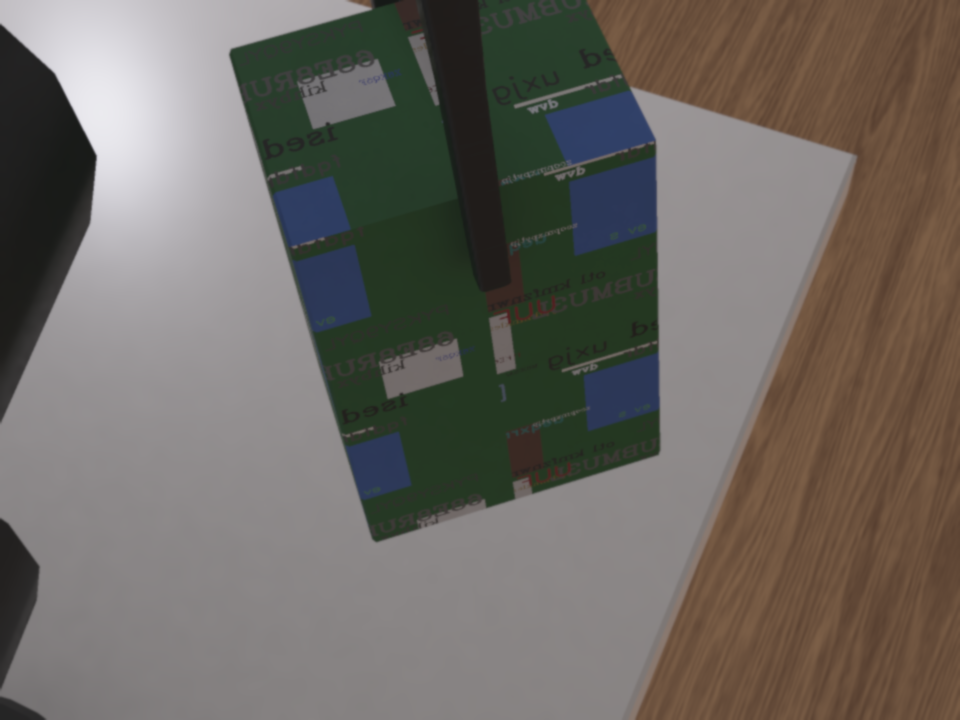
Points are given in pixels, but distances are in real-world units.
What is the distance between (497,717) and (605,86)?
12.66 inches

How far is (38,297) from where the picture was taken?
0.333 meters

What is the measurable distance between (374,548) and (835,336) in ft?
4.113

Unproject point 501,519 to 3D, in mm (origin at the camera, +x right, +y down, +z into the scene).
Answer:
(8, 62, 685)

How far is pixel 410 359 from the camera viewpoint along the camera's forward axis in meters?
0.398

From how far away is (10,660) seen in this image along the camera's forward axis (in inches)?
19.56

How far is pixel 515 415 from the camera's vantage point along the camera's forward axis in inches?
16.89

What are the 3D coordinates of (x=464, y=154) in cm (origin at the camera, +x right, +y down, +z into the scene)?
(-0.3, -4.0, 34.1)

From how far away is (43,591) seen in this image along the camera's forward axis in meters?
0.664

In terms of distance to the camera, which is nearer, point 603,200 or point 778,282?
point 603,200

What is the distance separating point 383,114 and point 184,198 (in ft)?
1.387

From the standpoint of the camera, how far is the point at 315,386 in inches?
28.43

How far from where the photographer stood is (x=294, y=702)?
0.637 m

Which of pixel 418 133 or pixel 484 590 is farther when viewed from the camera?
pixel 484 590

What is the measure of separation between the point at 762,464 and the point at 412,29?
1411 millimetres

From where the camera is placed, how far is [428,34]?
1.044 ft

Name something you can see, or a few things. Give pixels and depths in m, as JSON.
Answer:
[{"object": "box", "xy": [400, 268], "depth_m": 0.372}]
